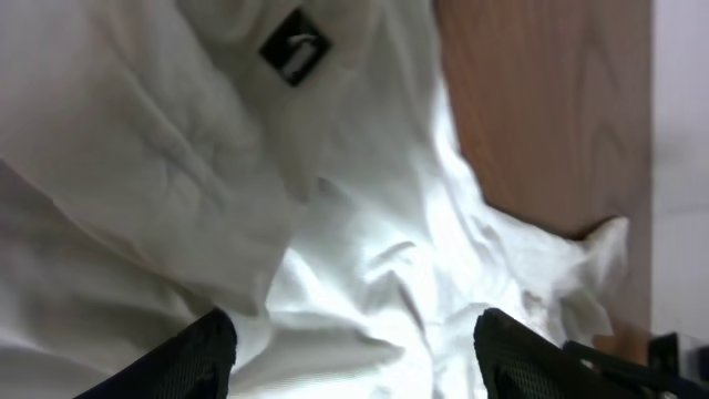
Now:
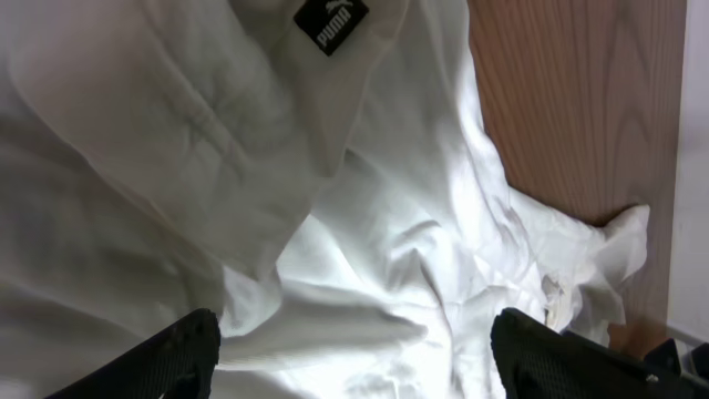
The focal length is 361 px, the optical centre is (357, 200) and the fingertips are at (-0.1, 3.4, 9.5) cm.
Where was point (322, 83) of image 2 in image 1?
[289, 113]
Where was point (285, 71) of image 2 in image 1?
[252, 101]
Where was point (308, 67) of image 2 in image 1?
[274, 97]
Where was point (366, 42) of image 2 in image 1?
[330, 73]
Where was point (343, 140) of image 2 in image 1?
[313, 168]
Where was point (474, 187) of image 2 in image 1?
[450, 208]
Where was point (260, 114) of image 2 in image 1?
[234, 142]
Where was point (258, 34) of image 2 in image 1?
[225, 68]
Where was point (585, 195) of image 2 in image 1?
[563, 210]
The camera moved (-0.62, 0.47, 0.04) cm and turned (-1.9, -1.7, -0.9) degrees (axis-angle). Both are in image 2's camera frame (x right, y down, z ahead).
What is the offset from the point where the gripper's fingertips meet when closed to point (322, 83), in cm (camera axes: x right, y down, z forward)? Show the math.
Same point in image 1: (289, 113)
Lens distortion: small
With the camera's turn undone = (289, 113) rotated by (1.9, 1.7, 0.9) degrees = (301, 100)
Disparity in x = 301 - 322 = -21 px
Pixels from centre = 301 - 357 = -56 px
Depth = (focal length * move right - pixels from centre * move ahead) / disparity = (361 * (-0.62) - (-56) * 0.04) / (-21) = (-223.82 - (-2.24)) / (-21) = -221.58 / (-21) = 10.6 cm
Right of the camera = (x - centre x) * depth / focal length = (322 - 357) * 10.6 / 361 = -1.0 cm
Down from the camera = (y - centre y) * depth / focal length = (83 - 200) * 10.6 / 361 = -3.4 cm
From the fingertips = (right, down, depth) - fingertips = (-1.0, -3.4, 10.6) - (-0.1, 3.4, 9.5) = (-0.9, -6.8, 1.1) cm
Between the fingers? no
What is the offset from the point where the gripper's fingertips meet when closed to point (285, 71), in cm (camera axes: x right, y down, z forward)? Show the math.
Same point in image 1: (252, 101)
Lens distortion: small
With the camera's turn undone = (252, 101) rotated by (1.9, 1.7, 0.9) degrees = (264, 87)
Disparity in x = 264 - 285 = -21 px
Pixels from centre = 264 - 357 = -93 px
Depth = (focal length * move right - pixels from centre * move ahead) / disparity = (361 * (-0.62) - (-93) * 0.04) / (-21) = (-223.82 - (-3.72)) / (-21) = -220.1 / (-21) = 10.5 cm
Right of the camera = (x - centre x) * depth / focal length = (285 - 357) * 10.5 / 361 = -2.1 cm
Down from the camera = (y - centre y) * depth / focal length = (71 - 200) * 10.5 / 361 = -3.8 cm
From the fingertips = (right, down, depth) - fingertips = (-2.1, -3.8, 10.5) - (-0.1, 3.4, 9.5) = (-2.0, -7.2, 1.0) cm
Between the fingers? no
